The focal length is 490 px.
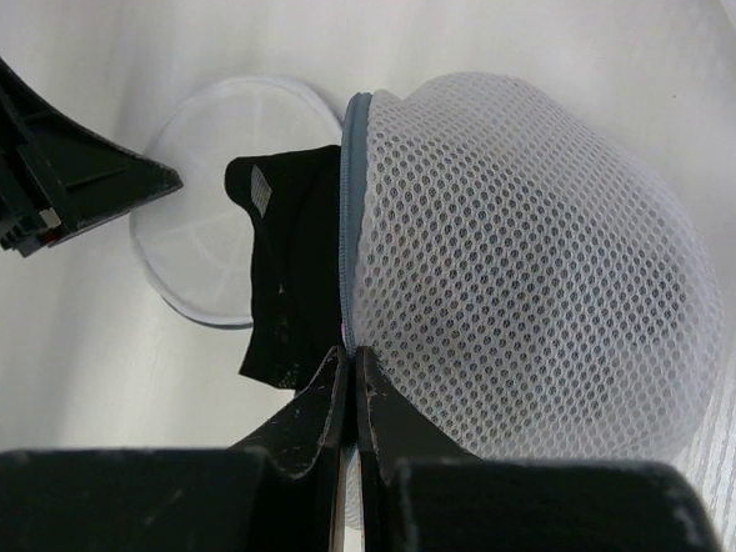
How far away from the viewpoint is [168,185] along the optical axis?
31.9 centimetres

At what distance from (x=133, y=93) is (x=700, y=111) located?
377 mm

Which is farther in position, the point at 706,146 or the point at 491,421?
the point at 706,146

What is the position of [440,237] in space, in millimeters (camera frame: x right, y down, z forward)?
(22, -11, 147)

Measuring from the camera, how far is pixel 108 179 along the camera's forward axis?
28.8 centimetres

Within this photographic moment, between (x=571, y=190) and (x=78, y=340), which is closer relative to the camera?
(x=571, y=190)

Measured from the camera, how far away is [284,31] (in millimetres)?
327

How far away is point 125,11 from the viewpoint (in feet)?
1.296

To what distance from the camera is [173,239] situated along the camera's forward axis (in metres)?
0.350

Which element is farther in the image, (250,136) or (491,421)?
(250,136)

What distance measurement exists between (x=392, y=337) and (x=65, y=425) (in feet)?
1.172

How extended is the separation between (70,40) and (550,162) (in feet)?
1.449

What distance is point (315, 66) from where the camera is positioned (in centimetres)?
31.3

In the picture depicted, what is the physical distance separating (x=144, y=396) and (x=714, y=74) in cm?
38.6

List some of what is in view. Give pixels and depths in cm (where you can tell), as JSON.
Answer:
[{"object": "flat round lid", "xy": [204, 249], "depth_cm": 33.7}, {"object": "white mesh bag", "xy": [529, 274]}, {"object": "black bra", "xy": [294, 280]}]

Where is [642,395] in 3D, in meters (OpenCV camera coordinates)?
(0.091, 0.039, 0.160)

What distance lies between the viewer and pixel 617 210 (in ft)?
0.532

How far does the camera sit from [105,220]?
28.6 cm
